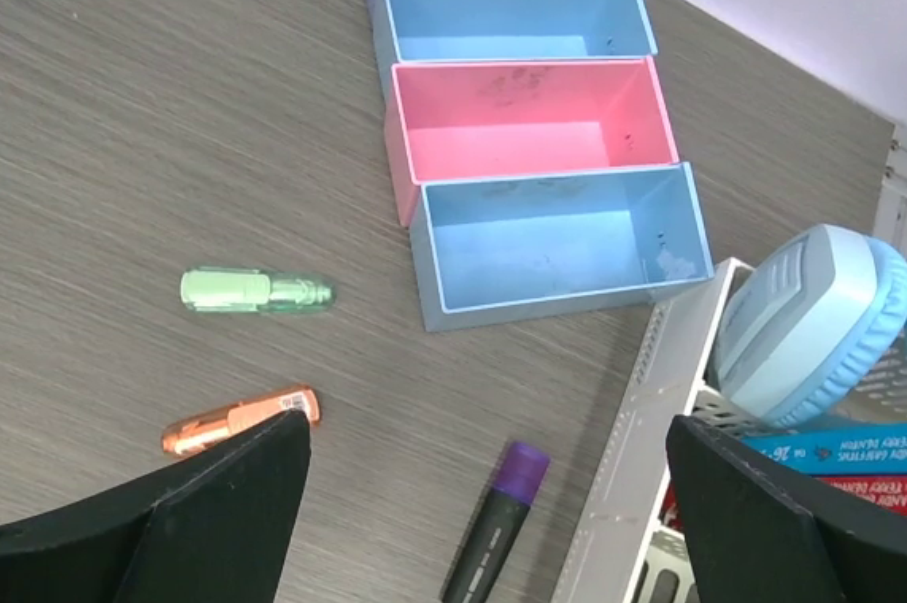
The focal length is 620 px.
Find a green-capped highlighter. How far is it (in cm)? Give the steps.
Position in the image: (210, 288)
Opposite edges: (180, 289), (332, 289)
Apparent size = 332 - 180 = 152 px
Actual size ≈ 8.6 cm
Distance from the camera = focal length · actual size / apparent size = 620 · 8.6 / 152 = 35.1 cm
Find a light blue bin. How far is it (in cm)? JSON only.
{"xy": [520, 248], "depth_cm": 42.7}
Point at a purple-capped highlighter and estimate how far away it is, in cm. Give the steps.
Position in the image: (505, 505)
Opposite edges: (475, 520), (514, 539)
Apparent size = √((514 - 475)² + (539 - 520)²) = 43 px
Actual size ≈ 2.5 cm
Distance from the camera = focal length · actual size / apparent size = 620 · 2.5 / 43 = 36.0 cm
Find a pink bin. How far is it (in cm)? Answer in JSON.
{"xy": [459, 119], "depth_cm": 42.1}
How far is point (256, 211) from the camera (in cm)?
38.7
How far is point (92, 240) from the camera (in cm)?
36.0
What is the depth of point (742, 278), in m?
0.369
